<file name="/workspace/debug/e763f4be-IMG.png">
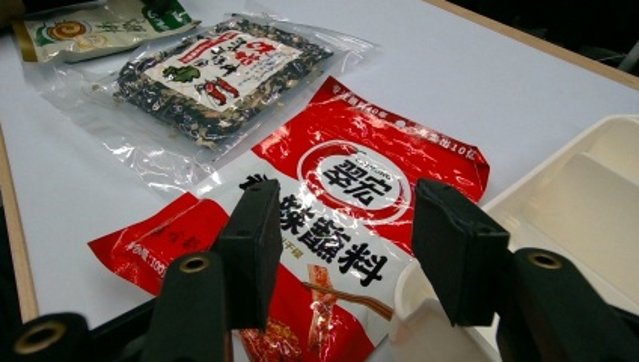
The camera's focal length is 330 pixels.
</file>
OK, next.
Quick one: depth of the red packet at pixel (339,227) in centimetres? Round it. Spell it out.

twenty-one centimetres

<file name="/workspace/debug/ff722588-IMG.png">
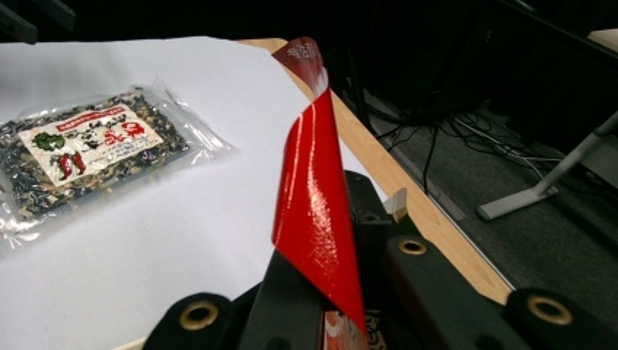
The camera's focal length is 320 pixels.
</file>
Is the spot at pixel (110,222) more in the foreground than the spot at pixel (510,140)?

yep

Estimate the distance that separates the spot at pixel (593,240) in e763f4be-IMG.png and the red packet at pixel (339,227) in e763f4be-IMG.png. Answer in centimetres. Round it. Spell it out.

fifteen centimetres

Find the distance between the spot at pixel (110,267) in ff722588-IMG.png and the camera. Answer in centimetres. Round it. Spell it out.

twenty-nine centimetres

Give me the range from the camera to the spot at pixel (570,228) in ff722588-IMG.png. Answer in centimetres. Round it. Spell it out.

one hundred forty-four centimetres

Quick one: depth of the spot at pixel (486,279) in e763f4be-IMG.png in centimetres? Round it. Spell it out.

seven centimetres

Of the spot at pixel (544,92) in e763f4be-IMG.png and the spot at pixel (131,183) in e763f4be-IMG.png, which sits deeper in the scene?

the spot at pixel (544,92) in e763f4be-IMG.png

